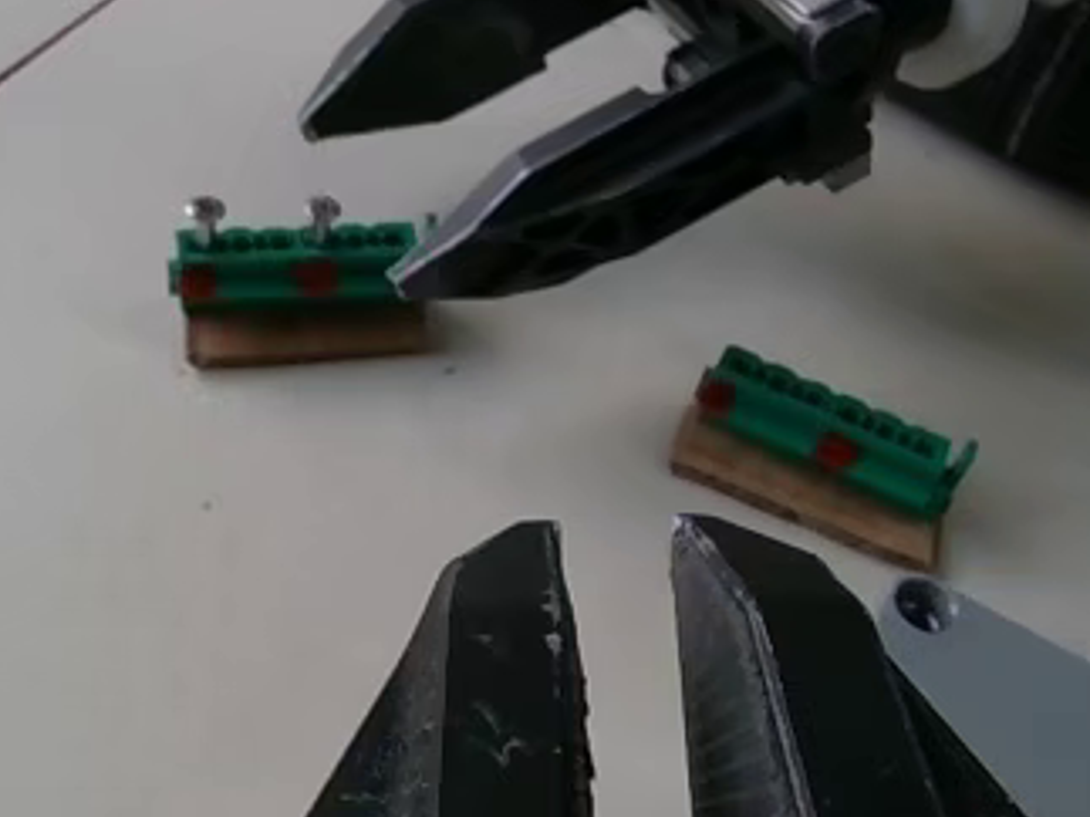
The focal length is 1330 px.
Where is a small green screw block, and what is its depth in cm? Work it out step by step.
Position in the image: (804, 423)
Endpoints: (704, 382), (957, 485)
Size in the image = √((957 - 704)² + (485 - 382)²) = 273 px
Actual size ≈ 4.8 cm
Distance from the camera = focal length × actual size / size in the image = 1330 × 4.8 / 273 = 23.4 cm
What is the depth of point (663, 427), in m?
0.248
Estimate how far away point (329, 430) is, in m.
0.238
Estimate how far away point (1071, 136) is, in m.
0.300
